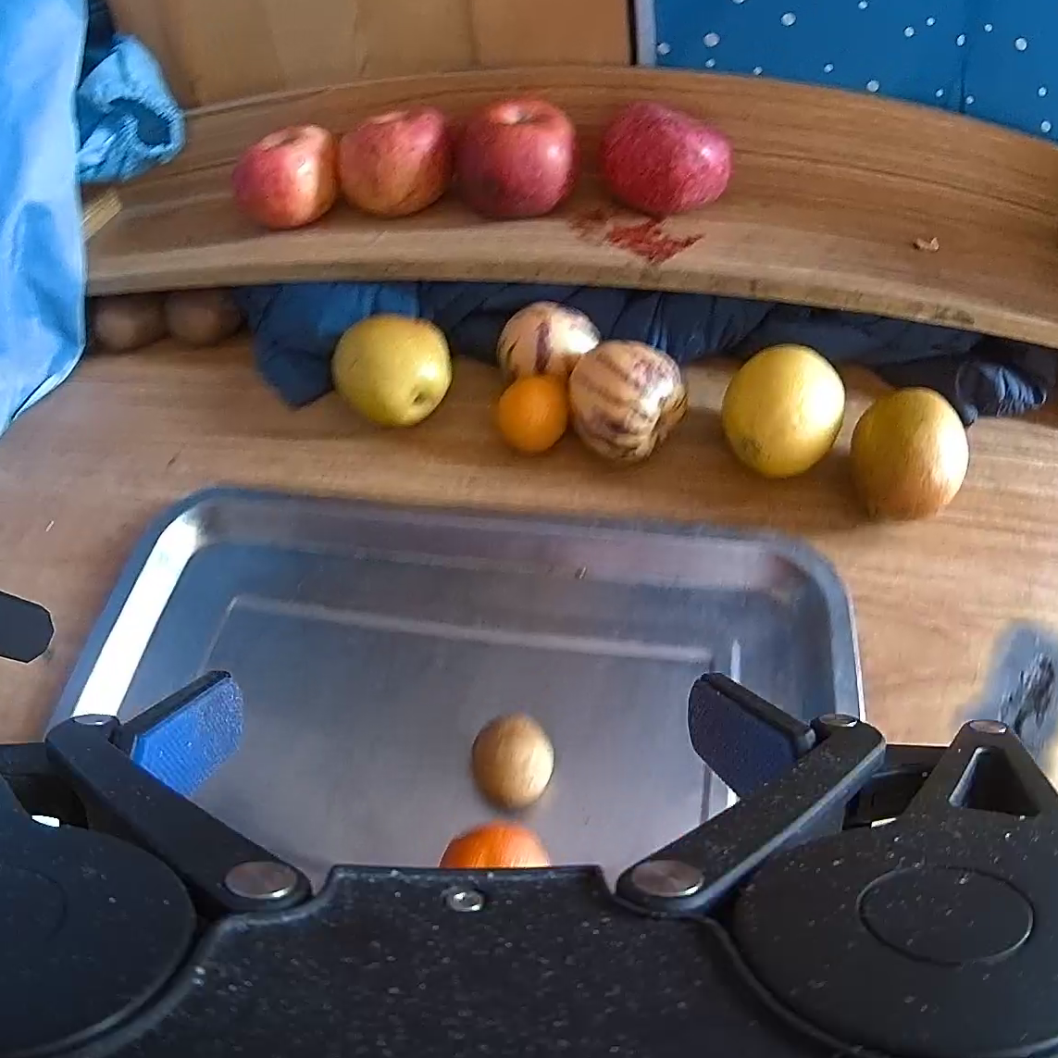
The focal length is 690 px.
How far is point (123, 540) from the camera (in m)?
0.309
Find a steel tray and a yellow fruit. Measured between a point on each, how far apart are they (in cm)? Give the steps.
Steel tray: at (162, 549), depth ≈ 28.6 cm
Yellow fruit: at (391, 368), depth ≈ 30.5 cm
Gap in the image plane ≈ 12.9 cm
Depth gap = 30.5 − 28.6 = 1.9 cm
Straight-line distance = √(gap in the image plane² + depth gap²) = √(12.9² + 1.9²) = 13.0 cm
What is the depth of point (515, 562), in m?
0.270
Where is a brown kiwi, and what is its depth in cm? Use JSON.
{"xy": [514, 760], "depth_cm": 20.0}
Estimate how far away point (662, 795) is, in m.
0.205
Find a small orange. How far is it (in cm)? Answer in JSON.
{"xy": [491, 847], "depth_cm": 17.7}
